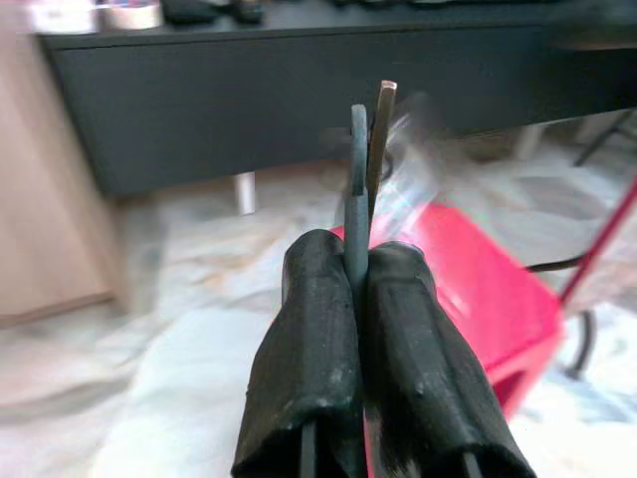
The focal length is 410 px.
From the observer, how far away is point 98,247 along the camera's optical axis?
0.815m

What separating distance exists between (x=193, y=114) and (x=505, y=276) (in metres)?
0.713

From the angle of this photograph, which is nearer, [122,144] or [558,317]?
[558,317]

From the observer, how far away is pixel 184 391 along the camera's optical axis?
842mm

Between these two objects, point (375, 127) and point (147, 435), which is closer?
point (375, 127)

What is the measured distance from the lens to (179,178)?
974 millimetres

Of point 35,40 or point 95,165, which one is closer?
point 35,40

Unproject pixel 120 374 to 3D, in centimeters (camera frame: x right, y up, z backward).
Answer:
(-42.5, -29.3, -85.9)

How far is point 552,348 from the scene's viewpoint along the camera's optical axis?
50.6 centimetres

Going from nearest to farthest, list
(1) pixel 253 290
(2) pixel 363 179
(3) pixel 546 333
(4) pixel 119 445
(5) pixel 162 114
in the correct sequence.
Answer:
(2) pixel 363 179 → (3) pixel 546 333 → (4) pixel 119 445 → (5) pixel 162 114 → (1) pixel 253 290

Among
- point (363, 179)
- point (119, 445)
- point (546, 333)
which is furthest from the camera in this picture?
point (119, 445)

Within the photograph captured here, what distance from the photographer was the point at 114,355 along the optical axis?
0.888m

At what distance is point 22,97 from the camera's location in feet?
1.907

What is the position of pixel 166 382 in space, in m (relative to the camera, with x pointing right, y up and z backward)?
(-0.324, -0.307, -0.853)

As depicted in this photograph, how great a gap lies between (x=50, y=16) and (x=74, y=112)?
17.2 centimetres

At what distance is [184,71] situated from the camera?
832mm

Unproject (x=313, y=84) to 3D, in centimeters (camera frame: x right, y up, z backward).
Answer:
(-1.5, 36.4, -94.9)

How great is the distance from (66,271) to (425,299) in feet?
3.028

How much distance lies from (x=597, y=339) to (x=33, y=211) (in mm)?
1290

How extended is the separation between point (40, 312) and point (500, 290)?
91.0cm

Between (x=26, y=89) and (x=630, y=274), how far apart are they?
3.472ft

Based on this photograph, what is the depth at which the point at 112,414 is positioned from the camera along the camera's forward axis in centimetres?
80.5

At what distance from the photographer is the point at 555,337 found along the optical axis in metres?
0.480
